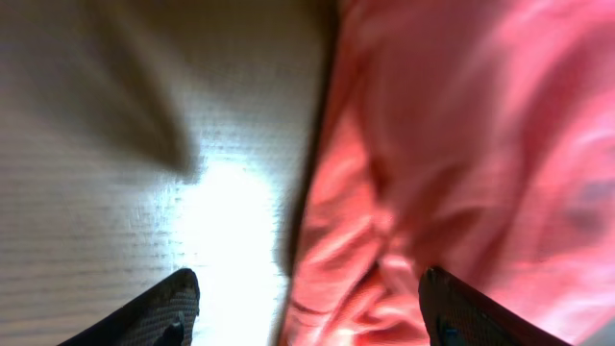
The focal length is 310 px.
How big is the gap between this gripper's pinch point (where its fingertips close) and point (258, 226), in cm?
4.8

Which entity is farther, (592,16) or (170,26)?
(592,16)

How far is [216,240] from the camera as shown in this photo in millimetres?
134

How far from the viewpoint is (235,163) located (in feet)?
0.40

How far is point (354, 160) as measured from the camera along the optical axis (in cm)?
13.1

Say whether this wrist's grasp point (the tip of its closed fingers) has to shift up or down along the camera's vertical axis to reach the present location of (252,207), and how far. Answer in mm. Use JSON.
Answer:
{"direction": "up", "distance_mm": 20}

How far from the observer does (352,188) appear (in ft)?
0.45

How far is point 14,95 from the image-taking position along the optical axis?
9.1 cm

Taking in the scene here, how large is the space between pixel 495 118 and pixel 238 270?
13.5 centimetres

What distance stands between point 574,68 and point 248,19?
0.468 ft

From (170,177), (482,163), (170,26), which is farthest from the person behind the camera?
(482,163)

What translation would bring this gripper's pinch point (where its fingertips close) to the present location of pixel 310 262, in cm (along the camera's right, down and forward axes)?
(0.2, 0.9, 5.4)

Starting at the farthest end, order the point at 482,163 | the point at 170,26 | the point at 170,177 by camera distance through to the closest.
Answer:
the point at 482,163, the point at 170,177, the point at 170,26

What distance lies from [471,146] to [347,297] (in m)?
0.10

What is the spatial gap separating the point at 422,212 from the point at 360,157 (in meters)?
0.05

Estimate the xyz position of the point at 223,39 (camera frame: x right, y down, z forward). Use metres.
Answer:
(-0.028, -0.043, 0.100)

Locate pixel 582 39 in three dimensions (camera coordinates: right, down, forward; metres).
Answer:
(0.116, -0.057, 0.132)

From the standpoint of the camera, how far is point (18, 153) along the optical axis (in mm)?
98

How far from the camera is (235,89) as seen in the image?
108mm

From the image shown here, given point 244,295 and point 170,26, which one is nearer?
point 170,26

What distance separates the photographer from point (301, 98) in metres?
0.12

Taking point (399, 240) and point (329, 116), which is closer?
point (329, 116)

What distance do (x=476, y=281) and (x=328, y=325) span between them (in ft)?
0.29

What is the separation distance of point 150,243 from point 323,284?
3.26 inches

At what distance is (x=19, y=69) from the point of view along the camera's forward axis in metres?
0.09

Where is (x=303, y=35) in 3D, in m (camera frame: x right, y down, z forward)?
(-0.002, -0.048, 0.107)

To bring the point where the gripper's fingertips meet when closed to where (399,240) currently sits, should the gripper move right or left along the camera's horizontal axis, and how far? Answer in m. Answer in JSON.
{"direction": "right", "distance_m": 0.045}
